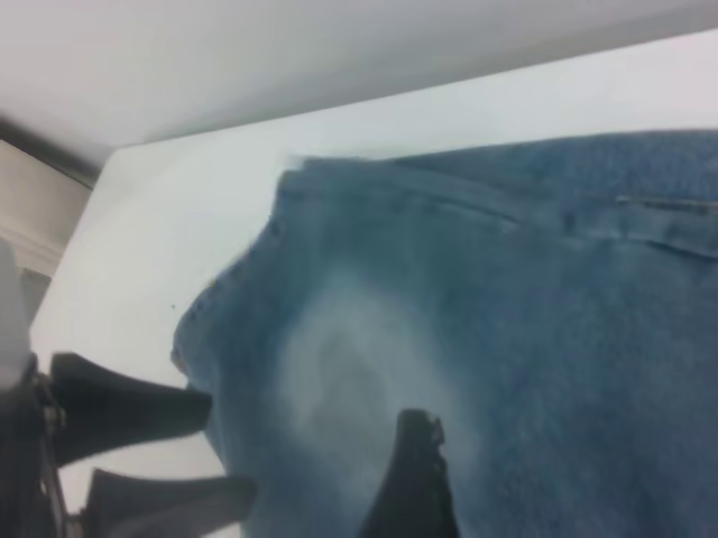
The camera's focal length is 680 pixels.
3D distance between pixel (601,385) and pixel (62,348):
61.7 centimetres.
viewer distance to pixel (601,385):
24.6 centimetres.
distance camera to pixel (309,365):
36.9 centimetres.
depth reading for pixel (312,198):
44.7 centimetres.
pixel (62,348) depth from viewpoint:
72.1 centimetres.
